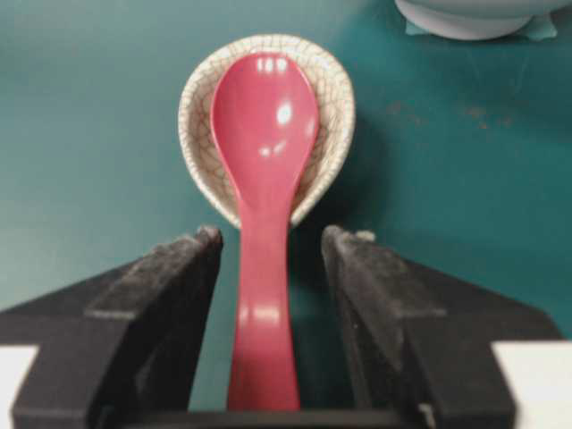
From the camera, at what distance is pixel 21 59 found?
26.6 cm

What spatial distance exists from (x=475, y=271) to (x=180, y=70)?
0.151m

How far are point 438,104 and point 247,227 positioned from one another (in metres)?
0.106

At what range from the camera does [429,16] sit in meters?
0.246

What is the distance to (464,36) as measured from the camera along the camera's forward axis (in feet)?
0.818

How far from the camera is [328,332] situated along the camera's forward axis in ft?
0.602

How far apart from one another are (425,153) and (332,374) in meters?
0.095

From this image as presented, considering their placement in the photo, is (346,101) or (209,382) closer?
(209,382)

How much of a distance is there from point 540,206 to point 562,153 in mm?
28

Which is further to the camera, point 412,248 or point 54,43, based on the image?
point 54,43

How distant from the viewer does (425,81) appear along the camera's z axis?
24.3 cm

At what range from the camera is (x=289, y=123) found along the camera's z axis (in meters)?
0.205

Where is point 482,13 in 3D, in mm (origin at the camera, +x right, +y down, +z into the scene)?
(74, -77, 214)

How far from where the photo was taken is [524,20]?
0.808 ft

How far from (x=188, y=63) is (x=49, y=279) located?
0.114m

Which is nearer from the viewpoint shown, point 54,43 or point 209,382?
point 209,382

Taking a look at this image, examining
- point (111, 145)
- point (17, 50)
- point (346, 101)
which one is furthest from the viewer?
point (17, 50)

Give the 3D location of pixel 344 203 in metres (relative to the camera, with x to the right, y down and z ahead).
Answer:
(0.023, -0.007, 0.211)

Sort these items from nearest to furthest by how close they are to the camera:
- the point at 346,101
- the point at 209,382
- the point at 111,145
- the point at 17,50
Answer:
the point at 209,382, the point at 346,101, the point at 111,145, the point at 17,50

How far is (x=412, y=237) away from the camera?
0.661 ft

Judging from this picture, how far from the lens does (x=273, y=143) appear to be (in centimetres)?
20.0

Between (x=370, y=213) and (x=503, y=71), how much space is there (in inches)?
3.70

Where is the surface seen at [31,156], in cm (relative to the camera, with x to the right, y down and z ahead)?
(-10.0, -2.6, 23.2)
